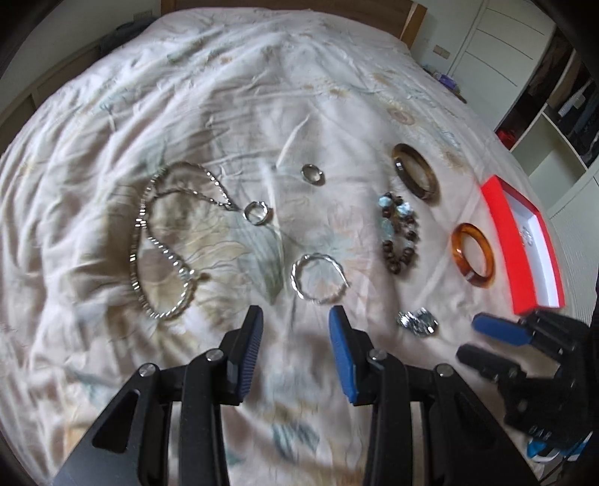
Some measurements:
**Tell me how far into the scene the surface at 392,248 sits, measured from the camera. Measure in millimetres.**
183 millimetres

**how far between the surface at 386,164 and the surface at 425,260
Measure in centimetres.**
11.2 centimetres

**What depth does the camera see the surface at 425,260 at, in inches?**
7.6 inches

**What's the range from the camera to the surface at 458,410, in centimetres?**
4.5 centimetres

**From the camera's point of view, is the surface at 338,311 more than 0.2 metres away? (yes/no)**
no

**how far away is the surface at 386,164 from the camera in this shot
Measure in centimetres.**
22.7 centimetres

